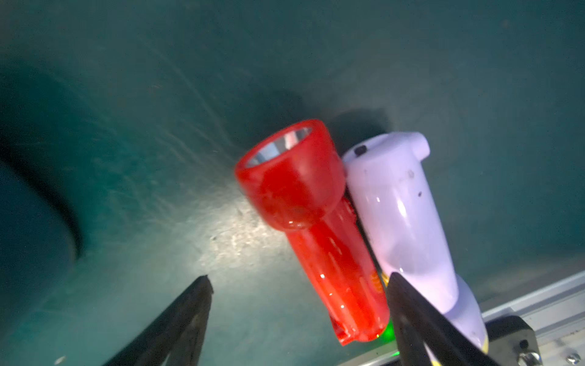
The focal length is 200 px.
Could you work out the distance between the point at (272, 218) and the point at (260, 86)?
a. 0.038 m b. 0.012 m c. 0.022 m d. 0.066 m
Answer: d. 0.066 m
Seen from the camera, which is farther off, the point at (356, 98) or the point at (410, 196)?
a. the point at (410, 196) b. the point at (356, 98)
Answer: b. the point at (356, 98)
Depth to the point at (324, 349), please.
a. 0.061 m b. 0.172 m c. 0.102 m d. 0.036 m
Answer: b. 0.172 m
